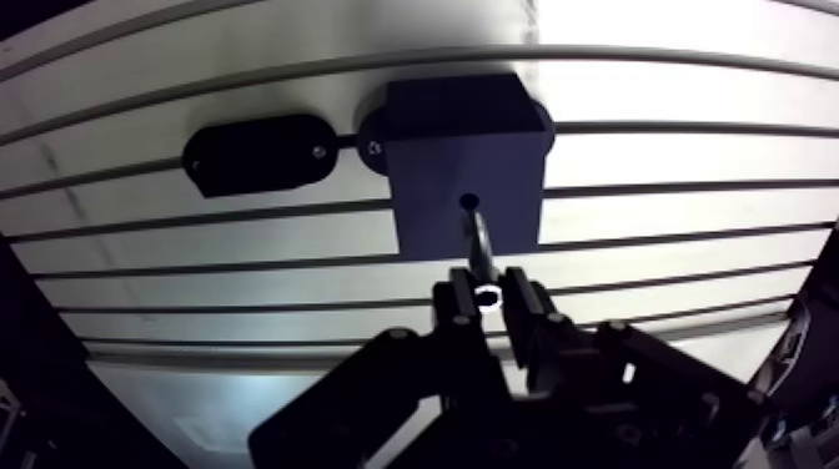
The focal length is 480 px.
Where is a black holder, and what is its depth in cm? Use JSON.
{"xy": [256, 154], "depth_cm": 27.8}
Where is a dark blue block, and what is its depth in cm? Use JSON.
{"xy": [431, 136], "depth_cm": 21.0}
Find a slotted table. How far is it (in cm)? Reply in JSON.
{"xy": [687, 162], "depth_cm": 28.9}
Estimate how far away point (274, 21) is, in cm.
23.6
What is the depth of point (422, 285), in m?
0.371
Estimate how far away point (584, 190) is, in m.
0.312
